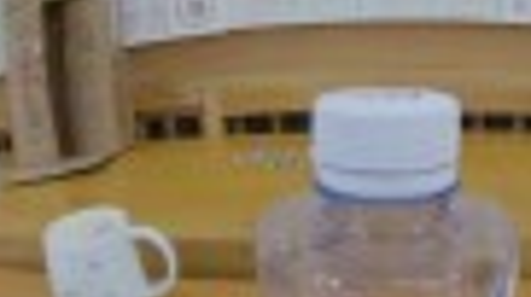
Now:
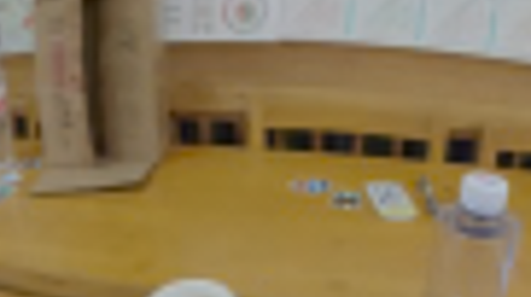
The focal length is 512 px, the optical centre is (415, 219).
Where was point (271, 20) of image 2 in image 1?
[220, 12]
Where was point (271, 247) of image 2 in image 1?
[199, 200]
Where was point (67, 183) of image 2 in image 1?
[34, 174]
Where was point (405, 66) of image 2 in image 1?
[352, 41]
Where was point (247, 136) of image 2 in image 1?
[206, 124]
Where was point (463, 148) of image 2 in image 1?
hidden
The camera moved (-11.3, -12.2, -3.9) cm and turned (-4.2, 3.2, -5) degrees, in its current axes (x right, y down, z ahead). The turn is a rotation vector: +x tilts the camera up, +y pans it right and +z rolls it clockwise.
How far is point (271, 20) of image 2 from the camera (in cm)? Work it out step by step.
In image 1: (220, 12)
Lens distortion: too large to triangulate
Depth ~ 82.1 cm
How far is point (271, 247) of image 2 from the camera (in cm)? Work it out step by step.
In image 1: (199, 200)
Lens distortion: too large to triangulate
Depth ~ 59.2 cm
